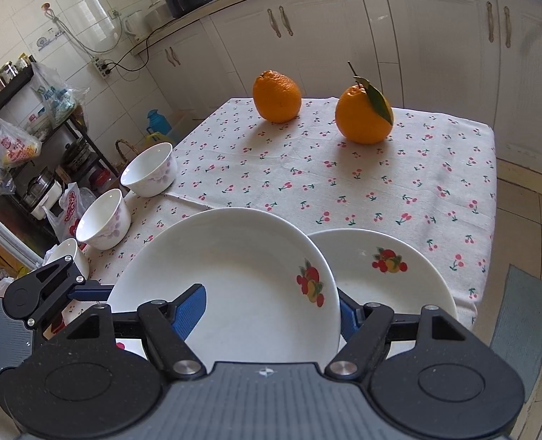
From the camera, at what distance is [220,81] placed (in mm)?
1380

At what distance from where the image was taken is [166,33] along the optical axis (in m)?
1.191

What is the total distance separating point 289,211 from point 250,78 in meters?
1.193

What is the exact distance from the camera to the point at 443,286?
0.519 feet

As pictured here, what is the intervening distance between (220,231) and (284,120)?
12.44 inches

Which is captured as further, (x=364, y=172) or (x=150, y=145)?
(x=150, y=145)

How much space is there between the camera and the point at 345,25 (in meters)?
0.755

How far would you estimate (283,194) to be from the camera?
0.331 meters

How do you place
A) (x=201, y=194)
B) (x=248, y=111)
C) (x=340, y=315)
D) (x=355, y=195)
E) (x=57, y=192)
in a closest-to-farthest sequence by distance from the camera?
(x=340, y=315) < (x=355, y=195) < (x=201, y=194) < (x=248, y=111) < (x=57, y=192)

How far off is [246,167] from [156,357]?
0.354 meters

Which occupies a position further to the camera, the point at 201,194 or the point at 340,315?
the point at 201,194

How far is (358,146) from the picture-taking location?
34.6 centimetres

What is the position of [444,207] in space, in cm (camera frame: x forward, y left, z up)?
(24.4, -18.8, 1.5)

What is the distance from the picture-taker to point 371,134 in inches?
12.28

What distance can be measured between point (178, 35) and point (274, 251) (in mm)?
1584

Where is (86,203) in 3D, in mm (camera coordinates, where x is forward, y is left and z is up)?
(1113, 938, 91)

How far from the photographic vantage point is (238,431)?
1.41 inches

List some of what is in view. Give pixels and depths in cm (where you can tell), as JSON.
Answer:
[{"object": "cherry-print tablecloth", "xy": [346, 177], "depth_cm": 31.5}, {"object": "floor mat", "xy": [521, 313]}]
